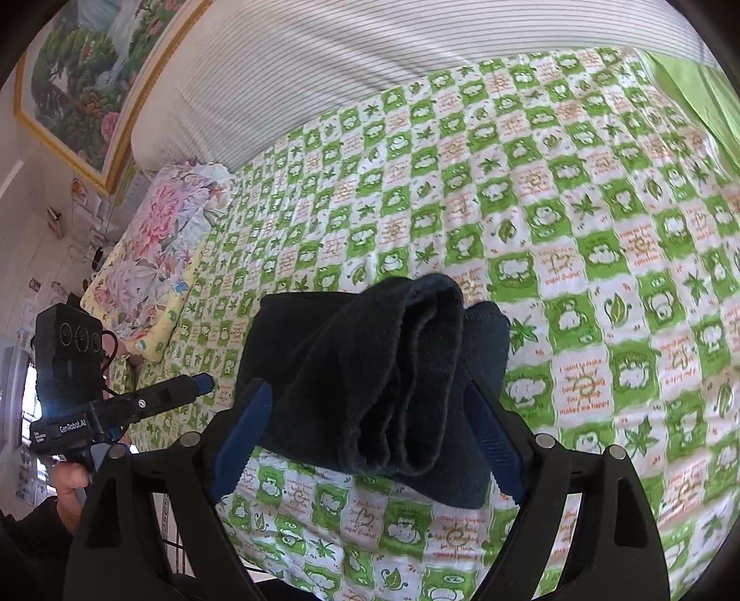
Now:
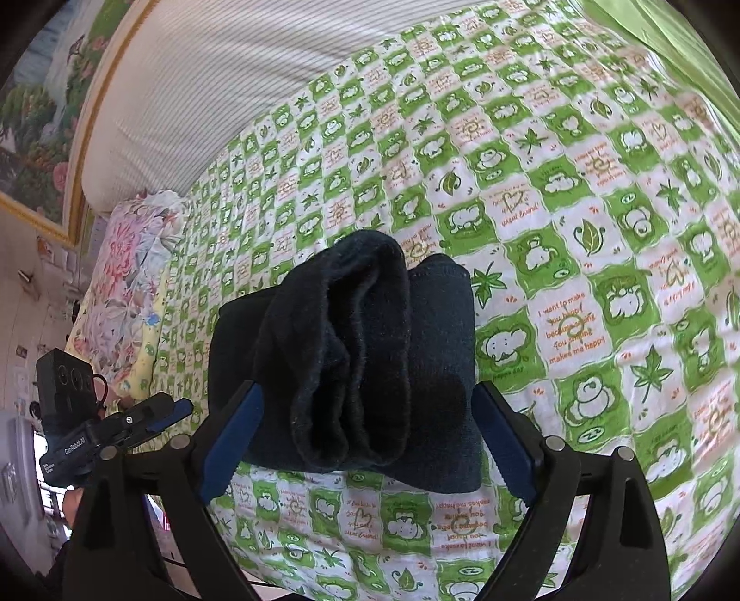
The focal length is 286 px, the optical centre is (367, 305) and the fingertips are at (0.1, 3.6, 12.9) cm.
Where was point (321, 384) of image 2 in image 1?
[377, 402]
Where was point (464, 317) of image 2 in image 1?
[500, 363]
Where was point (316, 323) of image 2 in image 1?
[386, 351]
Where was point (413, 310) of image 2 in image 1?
[461, 350]
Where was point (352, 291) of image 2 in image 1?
[413, 324]
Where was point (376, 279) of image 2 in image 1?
[433, 316]
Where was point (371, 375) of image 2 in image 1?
[416, 398]
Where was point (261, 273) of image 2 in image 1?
[306, 271]
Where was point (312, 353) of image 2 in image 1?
[378, 377]
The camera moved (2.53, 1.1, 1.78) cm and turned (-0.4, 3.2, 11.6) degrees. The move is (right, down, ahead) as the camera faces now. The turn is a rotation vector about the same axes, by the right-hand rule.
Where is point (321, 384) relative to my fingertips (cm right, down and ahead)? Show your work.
Match in image 1: (377, 402)
Lens distortion: small
Without the rotation = (377, 402) rotated by (0.4, -3.2, -11.6) degrees = (380, 397)
Disparity in x = 380 - 321 = 59 px
Pixels from centre = 380 - 367 = 13 px
Depth = (focal length * move right - pixels from centre * move ahead) / disparity = (286 * 2.53 - 13 * 1.78) / 59 = (723.58 - 23.14) / 59 = 700.44 / 59 = 11.9 cm
Right of the camera ~ -2.0 cm
Down from the camera ~ 3.5 cm
From the fingertips = (right, down, depth) - fingertips = (-2.0, 3.5, 11.9) - (0.1, 3.6, 12.9) = (-2.1, -0.1, -1.0) cm
Would the fingertips close on that exact spot? maybe
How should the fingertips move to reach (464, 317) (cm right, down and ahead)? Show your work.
Match in image 1: (500, 363)
Lens distortion: too large to triangulate
Depth ~ 14.1 cm
Right of the camera ~ 5.0 cm
Down from the camera ~ 0.7 cm
From the fingertips = (right, down, depth) - fingertips = (5.0, 0.7, 14.1) - (0.1, 3.6, 12.9) = (4.9, -2.9, 1.2) cm
Would the fingertips close on that exact spot? no
